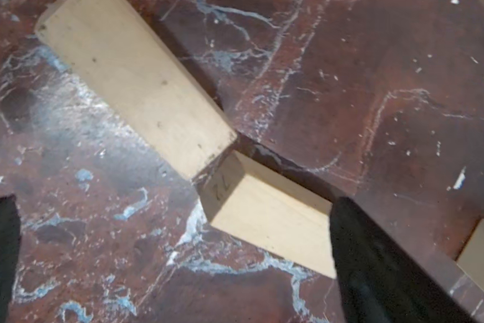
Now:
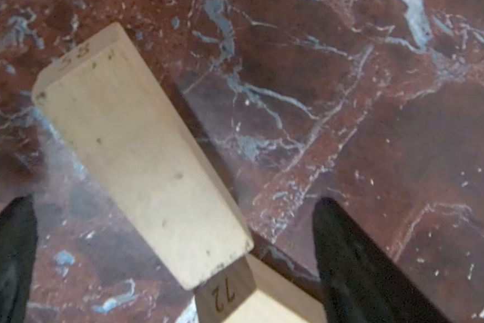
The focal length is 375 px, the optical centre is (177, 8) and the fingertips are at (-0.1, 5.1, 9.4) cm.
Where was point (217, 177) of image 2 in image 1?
[198, 84]
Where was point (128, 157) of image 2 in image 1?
[121, 71]
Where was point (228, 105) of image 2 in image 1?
[200, 26]
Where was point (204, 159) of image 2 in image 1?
[185, 69]
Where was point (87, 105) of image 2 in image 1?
[80, 30]
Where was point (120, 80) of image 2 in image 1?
[103, 7]
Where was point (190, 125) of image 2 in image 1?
[171, 46]
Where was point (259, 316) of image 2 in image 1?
[253, 197]
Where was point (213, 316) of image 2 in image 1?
[215, 204]
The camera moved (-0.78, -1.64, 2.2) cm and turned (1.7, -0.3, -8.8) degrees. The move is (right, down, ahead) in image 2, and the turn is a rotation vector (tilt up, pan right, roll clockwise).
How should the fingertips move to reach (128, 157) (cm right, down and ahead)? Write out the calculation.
In image 1: (121, 71)
Lens distortion: small
Without the rotation = (121, 71) rotated by (-1.7, 0.3, 8.8) degrees = (113, 73)
Parallax in y = 73 - 157 = -84 px
Pixels from centre = 73 - 8 = 65 px
Depth = (focal length * move down - pixels from centre * move ahead) / parallax = (375 * (-1.64) - 65 * 2.2) / (-84) = (-615 - 143) / (-84) = -758 / (-84) = 9.0 cm
Right of the camera ~ -1.2 cm
Down from the camera ~ 3.4 cm
Offset = (right, down, depth) - fingertips = (-1.2, 3.4, 9.0) - (-0.1, 5.1, 9.4) = (-1.1, -1.7, -0.4) cm
Between the fingers? maybe
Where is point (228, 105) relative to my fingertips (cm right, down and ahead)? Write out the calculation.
In image 1: (200, 26)
Lens distortion: small
Without the rotation = (200, 26) rotated by (-1.7, 0.3, 8.8) degrees = (198, 41)
Parallax in y = 41 - 105 = -64 px
Pixels from centre = 41 - 8 = 33 px
Depth = (focal length * move down - pixels from centre * move ahead) / parallax = (375 * (-1.64) - 33 * 2.2) / (-64) = (-615 - 72.6) / (-64) = -687.6 / (-64) = 10.7 cm
Right of the camera ~ 1.5 cm
Down from the camera ~ 2.6 cm
Offset = (right, down, depth) - fingertips = (1.5, 2.6, 10.7) - (-0.1, 5.1, 9.4) = (1.6, -2.5, 1.3) cm
Between the fingers? no
